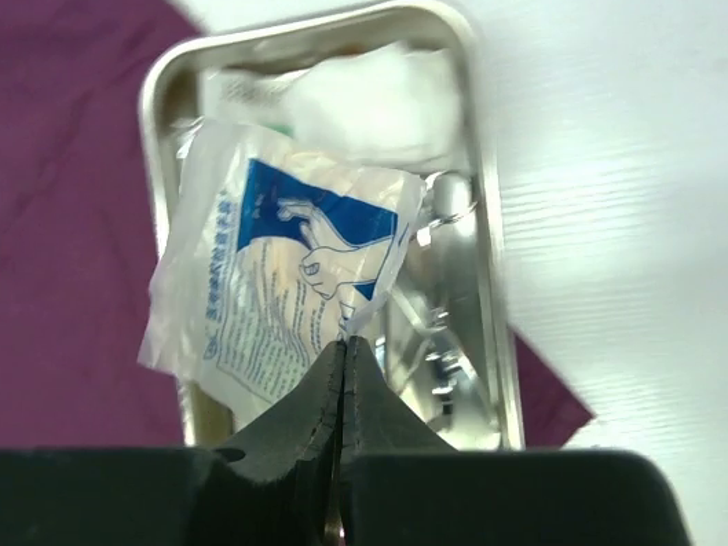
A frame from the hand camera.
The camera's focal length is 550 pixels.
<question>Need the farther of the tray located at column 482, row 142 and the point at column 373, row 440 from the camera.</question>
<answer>the tray located at column 482, row 142</answer>
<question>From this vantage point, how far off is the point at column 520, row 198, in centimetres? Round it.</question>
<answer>27 centimetres</answer>
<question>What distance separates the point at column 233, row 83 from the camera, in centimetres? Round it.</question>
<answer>28 centimetres</answer>
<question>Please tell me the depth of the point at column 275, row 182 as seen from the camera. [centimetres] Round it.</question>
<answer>17 centimetres</answer>
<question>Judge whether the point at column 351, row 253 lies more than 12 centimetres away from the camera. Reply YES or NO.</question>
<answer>YES</answer>
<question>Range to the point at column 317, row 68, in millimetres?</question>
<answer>259 millimetres</answer>
